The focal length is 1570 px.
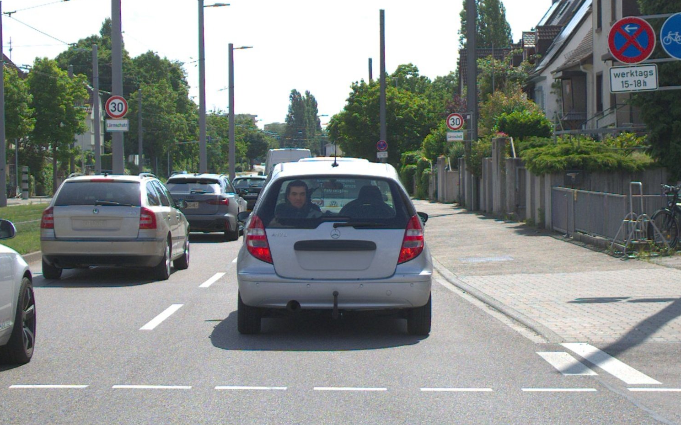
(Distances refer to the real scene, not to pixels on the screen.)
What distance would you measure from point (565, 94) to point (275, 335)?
57570mm

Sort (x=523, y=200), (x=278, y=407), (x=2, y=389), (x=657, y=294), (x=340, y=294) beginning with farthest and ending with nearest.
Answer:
(x=523, y=200)
(x=657, y=294)
(x=340, y=294)
(x=2, y=389)
(x=278, y=407)

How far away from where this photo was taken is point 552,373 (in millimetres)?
11627

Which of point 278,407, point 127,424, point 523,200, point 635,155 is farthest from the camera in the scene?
point 523,200

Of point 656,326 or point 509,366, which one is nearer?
point 509,366

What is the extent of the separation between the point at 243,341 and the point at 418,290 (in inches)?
65.3

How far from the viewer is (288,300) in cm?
1326

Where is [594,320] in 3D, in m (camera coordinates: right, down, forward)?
(2.54, 1.07, 15.63)

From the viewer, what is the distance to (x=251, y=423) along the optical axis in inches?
371

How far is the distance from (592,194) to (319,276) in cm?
1873

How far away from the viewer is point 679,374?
463 inches

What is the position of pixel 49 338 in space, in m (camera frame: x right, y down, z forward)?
(-2.60, 1.12, 14.00)

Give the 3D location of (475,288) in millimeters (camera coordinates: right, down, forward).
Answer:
(1746, 971, 20254)

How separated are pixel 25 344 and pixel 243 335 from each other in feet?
10.4

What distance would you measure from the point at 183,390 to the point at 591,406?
275cm

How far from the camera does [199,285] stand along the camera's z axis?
67.9ft

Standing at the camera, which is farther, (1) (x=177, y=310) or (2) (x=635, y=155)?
(2) (x=635, y=155)

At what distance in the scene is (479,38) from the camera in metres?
53.6

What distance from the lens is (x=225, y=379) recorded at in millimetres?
11387

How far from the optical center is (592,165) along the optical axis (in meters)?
35.1

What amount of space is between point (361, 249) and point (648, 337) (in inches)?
113

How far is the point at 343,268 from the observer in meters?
13.3
